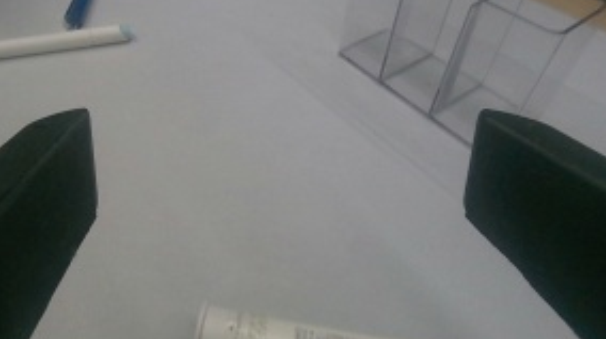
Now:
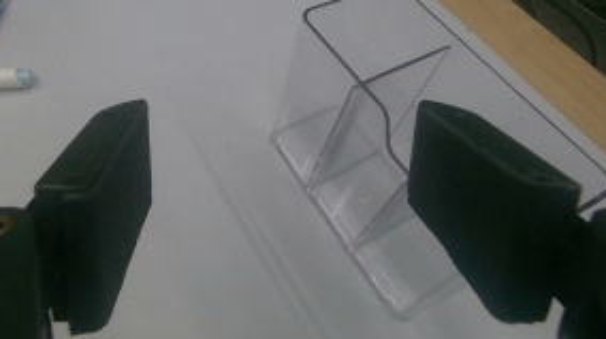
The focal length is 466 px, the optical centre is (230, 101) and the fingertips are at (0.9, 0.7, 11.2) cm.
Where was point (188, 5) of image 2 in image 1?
out of view
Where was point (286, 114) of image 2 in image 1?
[349, 38]
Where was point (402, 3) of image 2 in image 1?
out of view
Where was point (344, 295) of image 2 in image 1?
[434, 145]
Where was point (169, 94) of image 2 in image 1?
[247, 37]
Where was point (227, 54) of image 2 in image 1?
[286, 8]
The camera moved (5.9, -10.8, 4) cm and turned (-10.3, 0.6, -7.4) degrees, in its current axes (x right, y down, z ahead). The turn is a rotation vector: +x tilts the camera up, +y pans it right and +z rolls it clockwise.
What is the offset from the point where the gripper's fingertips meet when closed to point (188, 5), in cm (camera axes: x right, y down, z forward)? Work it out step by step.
In image 1: out of view, so can't triangulate
Depth ≈ 35.9 cm
Right of the camera = (x - centre x) * depth / focal length = (188 - 230) * 35.9 / 466 = -3.2 cm
Down from the camera = (y - centre y) * depth / focal length = (5 - 101) * 35.9 / 466 = -7.4 cm
From the fingertips = (right, down, depth) - fingertips = (-3.2, -7.4, 35.9) - (0.9, 0.7, 11.2) = (-4.1, -8.1, 24.7) cm
Between the fingers? no
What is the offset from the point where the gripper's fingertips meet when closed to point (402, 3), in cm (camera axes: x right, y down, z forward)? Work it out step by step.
In image 1: out of view, so can't triangulate
Depth ≈ 23.1 cm
Right of the camera = (x - centre x) * depth / focal length = (402 - 230) * 23.1 / 466 = 8.5 cm
Down from the camera = (y - centre y) * depth / focal length = (3 - 101) * 23.1 / 466 = -4.9 cm
From the fingertips = (right, down, depth) - fingertips = (8.5, -4.9, 23.1) - (0.9, 0.7, 11.2) = (7.6, -5.6, 11.9) cm
Between the fingers? no
